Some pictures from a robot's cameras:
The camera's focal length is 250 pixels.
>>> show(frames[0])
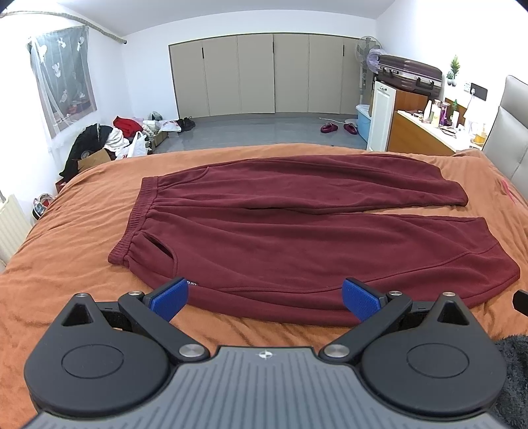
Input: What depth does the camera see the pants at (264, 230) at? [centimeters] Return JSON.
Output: {"estimate_cm": 50.8}
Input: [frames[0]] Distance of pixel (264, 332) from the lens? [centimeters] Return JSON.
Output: {"estimate_cm": 35.1}
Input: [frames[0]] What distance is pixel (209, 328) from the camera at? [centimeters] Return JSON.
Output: {"estimate_cm": 35.4}
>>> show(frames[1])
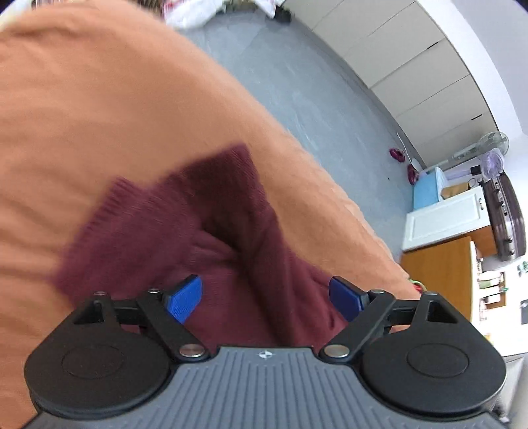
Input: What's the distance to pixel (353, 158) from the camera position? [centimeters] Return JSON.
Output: {"estimate_cm": 160.4}
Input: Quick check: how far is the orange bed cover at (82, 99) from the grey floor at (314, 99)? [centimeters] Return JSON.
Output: {"estimate_cm": 168.1}
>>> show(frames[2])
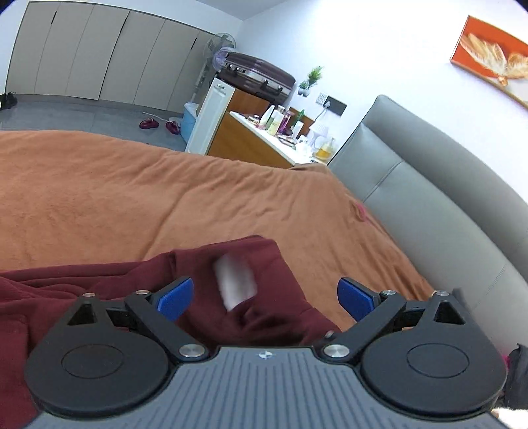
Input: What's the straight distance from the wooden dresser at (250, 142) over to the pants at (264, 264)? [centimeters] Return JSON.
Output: {"estimate_cm": 103.9}
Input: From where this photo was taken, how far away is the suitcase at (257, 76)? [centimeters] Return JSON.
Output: {"estimate_cm": 136.3}
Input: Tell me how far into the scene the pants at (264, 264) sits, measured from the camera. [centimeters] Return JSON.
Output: {"estimate_cm": 33.3}
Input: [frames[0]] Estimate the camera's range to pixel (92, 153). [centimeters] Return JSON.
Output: {"estimate_cm": 167.7}
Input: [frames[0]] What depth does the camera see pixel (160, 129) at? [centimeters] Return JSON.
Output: {"estimate_cm": 245.6}
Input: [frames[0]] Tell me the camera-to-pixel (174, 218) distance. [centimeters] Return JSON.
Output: {"estimate_cm": 52.2}
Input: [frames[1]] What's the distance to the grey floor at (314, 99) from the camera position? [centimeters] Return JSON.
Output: {"estimate_cm": 159.5}
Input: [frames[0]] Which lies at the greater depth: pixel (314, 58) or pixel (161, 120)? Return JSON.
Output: {"estimate": "pixel (161, 120)"}
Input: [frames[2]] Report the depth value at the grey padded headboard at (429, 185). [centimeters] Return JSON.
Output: {"estimate_cm": 76.5}
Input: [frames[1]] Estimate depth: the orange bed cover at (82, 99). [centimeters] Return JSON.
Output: {"estimate_cm": 19.2}
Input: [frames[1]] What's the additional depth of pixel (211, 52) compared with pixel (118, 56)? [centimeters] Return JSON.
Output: {"estimate_cm": 101.8}
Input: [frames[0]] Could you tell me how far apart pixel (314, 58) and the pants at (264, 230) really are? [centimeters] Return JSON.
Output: {"estimate_cm": 273.4}
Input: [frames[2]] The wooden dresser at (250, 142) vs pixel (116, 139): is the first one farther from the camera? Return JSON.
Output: {"estimate": true}
